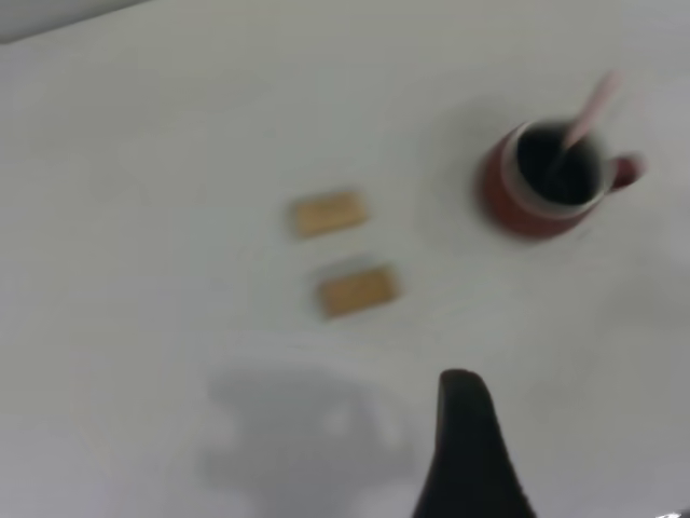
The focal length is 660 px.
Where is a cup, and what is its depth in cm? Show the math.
Location: (535, 199)
Endpoints: (494, 215), (596, 139)
Size in pixels = √((596 − 494)² + (215 − 139)²) = 127 px
Real size ≈ 10.0 cm
Depth = focal length × real size ÷ size in pixels = 660 × 10.0 ÷ 127 = 52.0 cm
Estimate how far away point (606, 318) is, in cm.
57.5
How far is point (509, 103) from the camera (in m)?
0.61
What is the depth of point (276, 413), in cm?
54.7
